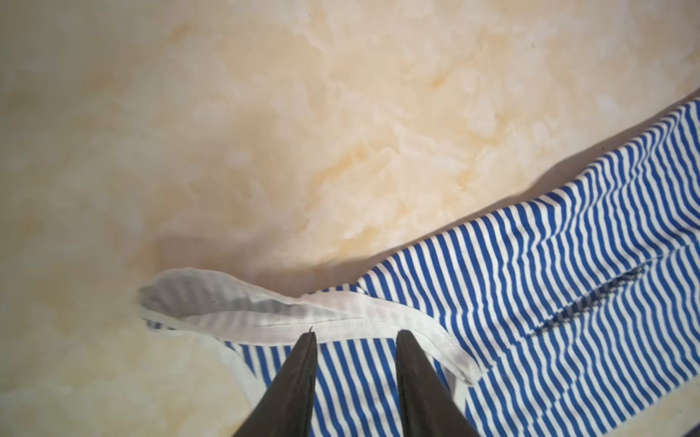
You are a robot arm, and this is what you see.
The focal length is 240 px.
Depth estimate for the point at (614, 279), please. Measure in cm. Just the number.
20.9
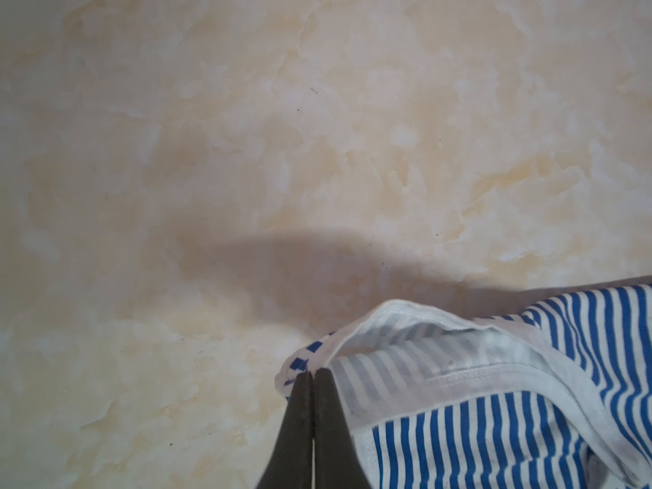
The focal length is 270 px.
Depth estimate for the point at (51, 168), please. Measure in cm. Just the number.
15.6
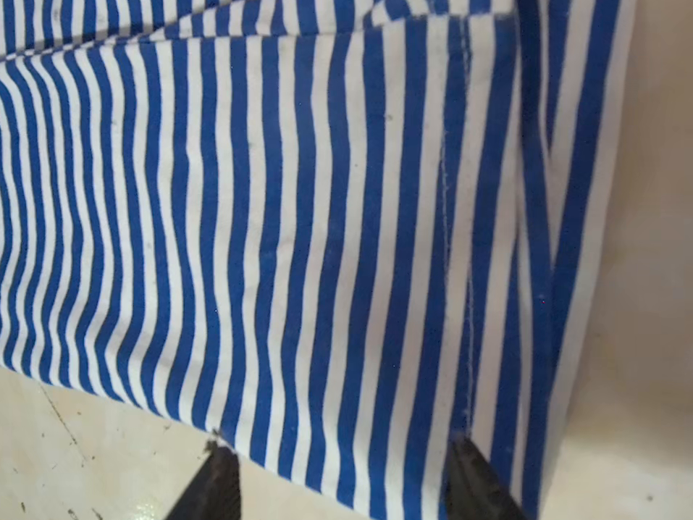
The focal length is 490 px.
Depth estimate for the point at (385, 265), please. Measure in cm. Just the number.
12.9
